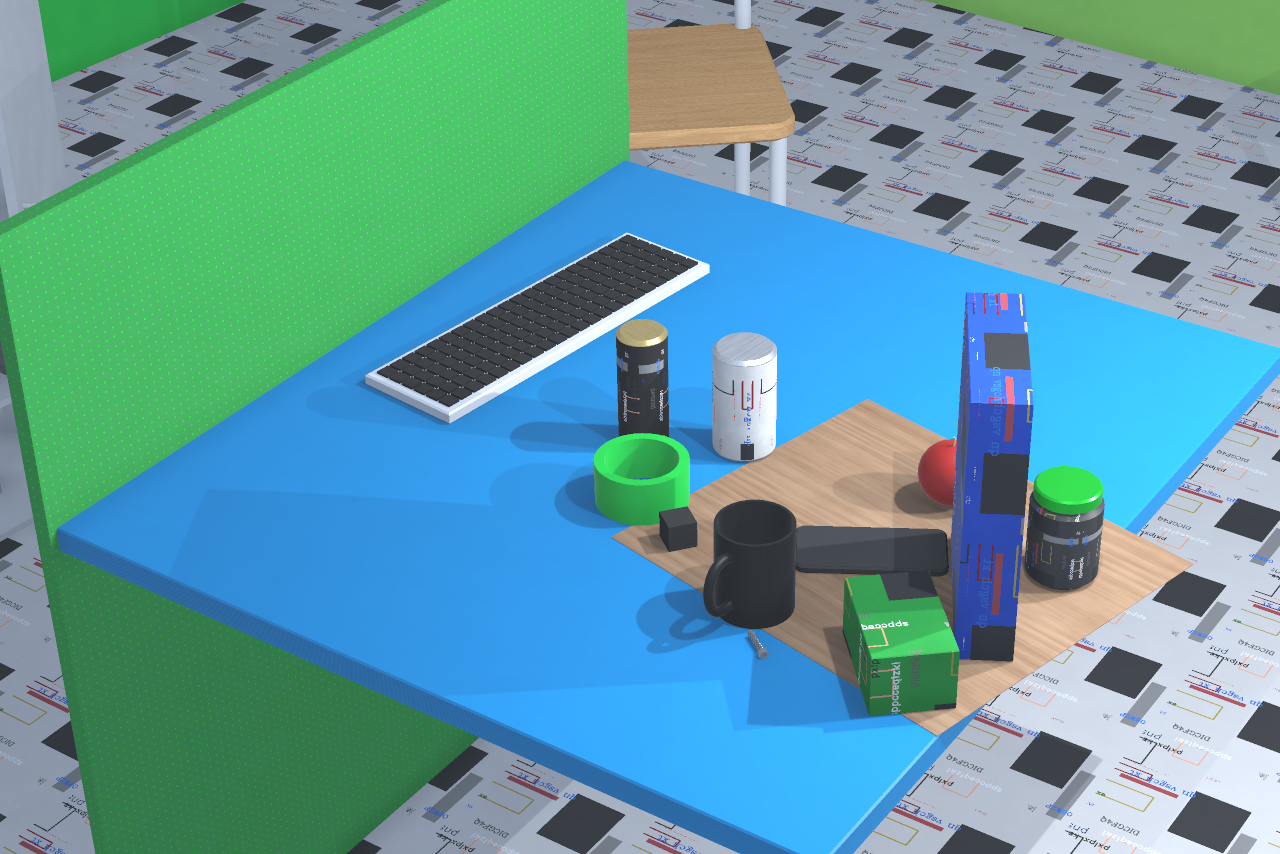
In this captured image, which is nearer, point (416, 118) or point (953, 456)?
point (953, 456)

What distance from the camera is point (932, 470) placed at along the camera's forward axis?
2.391 metres

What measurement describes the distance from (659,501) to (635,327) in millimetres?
195

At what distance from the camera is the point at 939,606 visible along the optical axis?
2171 millimetres

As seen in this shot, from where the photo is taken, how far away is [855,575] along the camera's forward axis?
2.324m

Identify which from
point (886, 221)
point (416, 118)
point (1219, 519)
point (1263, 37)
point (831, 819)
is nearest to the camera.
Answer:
point (831, 819)

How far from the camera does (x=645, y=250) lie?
2.864m

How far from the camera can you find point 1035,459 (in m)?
2.493

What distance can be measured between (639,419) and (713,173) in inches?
87.52

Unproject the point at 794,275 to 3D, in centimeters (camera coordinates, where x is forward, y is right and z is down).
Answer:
(283.8, 18.2, -17.9)

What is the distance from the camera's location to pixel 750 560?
221.3cm

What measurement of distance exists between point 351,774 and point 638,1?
110.18 inches

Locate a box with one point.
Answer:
(991,475)

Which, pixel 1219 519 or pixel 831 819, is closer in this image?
pixel 831 819

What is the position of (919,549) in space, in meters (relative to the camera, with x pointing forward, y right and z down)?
(2.345, 0.272, 0.119)

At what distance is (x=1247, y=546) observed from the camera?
3.571 m

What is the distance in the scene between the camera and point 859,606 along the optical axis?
2.173m

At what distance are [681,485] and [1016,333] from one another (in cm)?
40.8
